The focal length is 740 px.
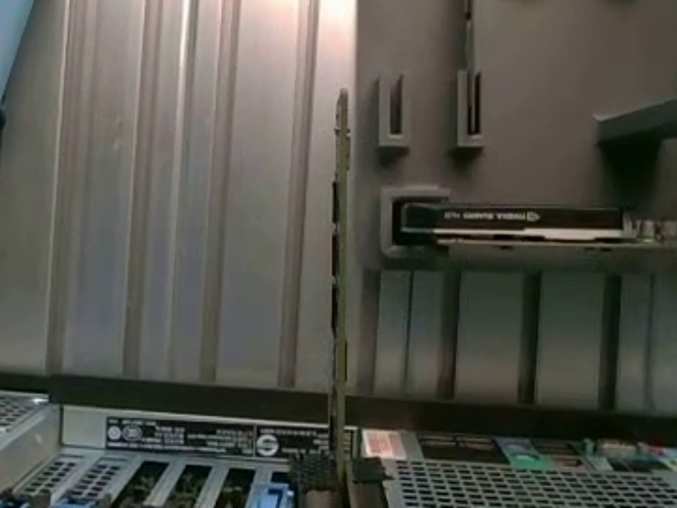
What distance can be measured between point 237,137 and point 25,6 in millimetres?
117

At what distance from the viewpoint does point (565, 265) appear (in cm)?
37.2

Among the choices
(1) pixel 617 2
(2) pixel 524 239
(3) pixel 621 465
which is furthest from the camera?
(1) pixel 617 2

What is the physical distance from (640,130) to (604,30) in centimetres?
7.2

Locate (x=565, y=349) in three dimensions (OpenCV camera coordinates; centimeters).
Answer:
(11.2, 4.7, 37.5)

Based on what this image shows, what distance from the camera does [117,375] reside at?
37.2 centimetres

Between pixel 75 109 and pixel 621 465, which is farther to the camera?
pixel 75 109

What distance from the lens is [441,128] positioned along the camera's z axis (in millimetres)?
360

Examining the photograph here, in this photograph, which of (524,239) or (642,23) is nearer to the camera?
(524,239)

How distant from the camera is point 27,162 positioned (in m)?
0.368

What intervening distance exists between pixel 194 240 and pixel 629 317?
0.220m

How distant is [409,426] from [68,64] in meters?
0.248

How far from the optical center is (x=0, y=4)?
323mm

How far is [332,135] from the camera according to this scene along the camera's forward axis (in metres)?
0.367

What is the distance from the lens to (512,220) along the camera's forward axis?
0.961ft

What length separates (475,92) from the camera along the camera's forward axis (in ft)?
1.117

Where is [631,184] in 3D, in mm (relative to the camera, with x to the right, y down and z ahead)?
(142, -34, 364)

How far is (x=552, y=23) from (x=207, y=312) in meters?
0.223

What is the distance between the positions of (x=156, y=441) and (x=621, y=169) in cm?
26.1

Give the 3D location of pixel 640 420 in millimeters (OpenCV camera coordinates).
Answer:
(142, 78, 361)

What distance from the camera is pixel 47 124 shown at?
0.367m

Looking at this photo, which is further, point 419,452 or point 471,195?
point 471,195

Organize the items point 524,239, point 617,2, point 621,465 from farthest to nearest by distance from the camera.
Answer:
point 617,2 → point 621,465 → point 524,239
